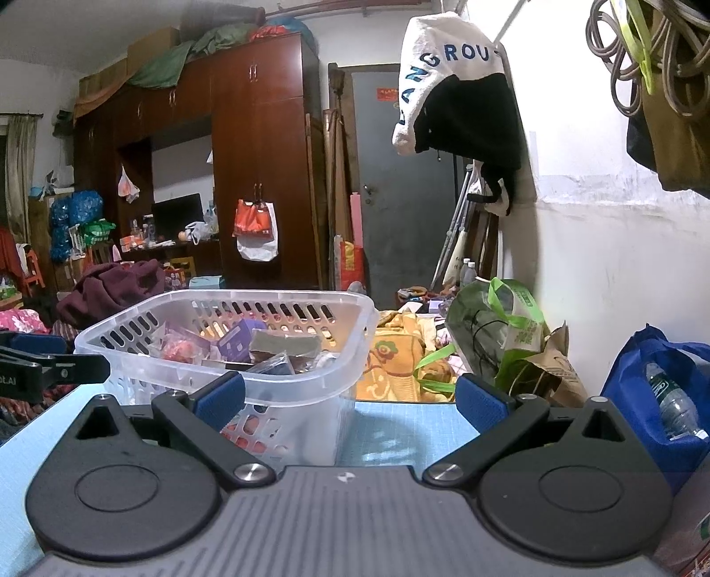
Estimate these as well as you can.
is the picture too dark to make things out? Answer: no, it's lit well enough to see most things clearly.
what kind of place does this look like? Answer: a cluttered room in a home
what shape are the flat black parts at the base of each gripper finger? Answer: they're round, like thick discs.
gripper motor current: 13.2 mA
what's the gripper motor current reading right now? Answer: 13.2 mA
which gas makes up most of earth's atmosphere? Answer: nitrogen
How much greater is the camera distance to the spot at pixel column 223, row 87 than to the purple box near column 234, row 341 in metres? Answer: roughly 1.74 m
